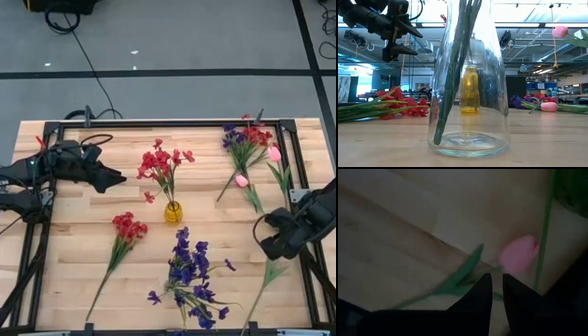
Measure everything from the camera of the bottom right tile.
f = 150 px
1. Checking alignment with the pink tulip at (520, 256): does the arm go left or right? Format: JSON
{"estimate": "right"}
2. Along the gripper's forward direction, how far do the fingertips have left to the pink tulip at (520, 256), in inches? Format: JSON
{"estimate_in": 2.4}
